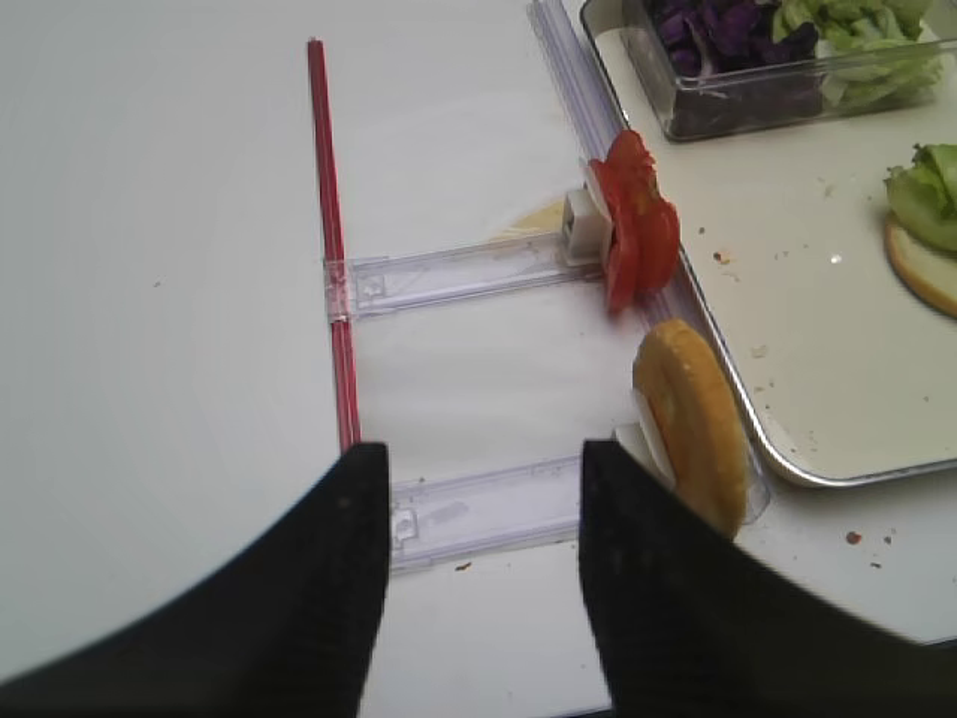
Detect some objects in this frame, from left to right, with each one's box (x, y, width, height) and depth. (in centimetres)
- red strip: [308, 40, 52, 410], 36.0 cm
- clear plastic rail: [326, 232, 277, 90], 40.7 cm
- white tray: [582, 0, 375, 486], 36.4 cm
- clear plastic container: [622, 0, 335, 141], 43.9 cm
- bread slice: [633, 319, 116, 218], 26.7 cm
- purple cabbage: [650, 0, 168, 76], 45.7 cm
- bread slice: [885, 215, 72, 102], 38.2 cm
- green lettuce: [885, 145, 72, 108], 38.4 cm

